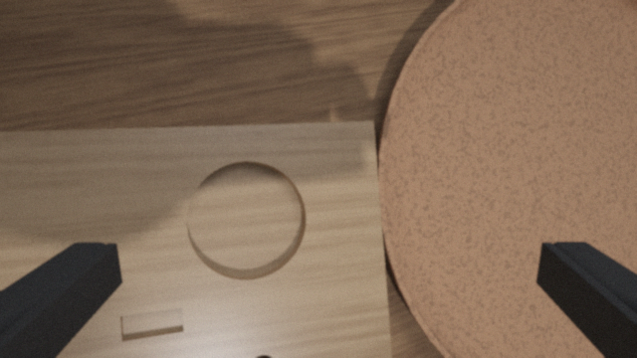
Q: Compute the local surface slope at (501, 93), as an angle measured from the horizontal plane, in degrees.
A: 0
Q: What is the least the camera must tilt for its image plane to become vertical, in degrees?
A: 73
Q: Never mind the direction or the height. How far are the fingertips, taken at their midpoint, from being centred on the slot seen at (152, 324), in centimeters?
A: 5
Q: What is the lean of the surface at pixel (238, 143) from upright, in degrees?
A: 90
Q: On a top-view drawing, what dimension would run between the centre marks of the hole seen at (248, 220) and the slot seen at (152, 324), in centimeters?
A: 5
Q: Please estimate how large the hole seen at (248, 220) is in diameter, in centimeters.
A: 4
